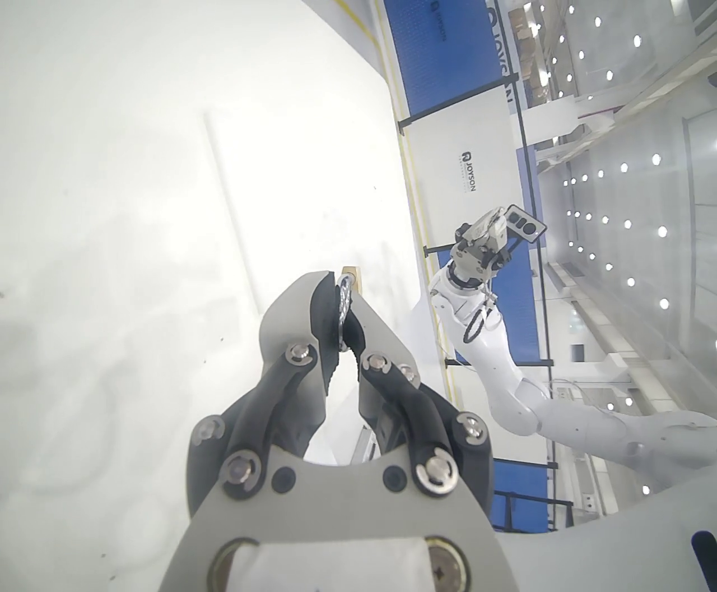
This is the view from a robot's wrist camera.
the steel shackle near (339, 304) depth value ... 12.4 cm
point (300, 102) camera range ... 35.6 cm
distance to point (623, 134) minus distance to point (96, 152) ... 398.3 cm
camera depth of point (414, 232) ... 299.6 cm
point (343, 146)/point (265, 476) farther from lens ... Point (343, 146)
sensor-to-point (416, 284) distance ... 77.0 cm
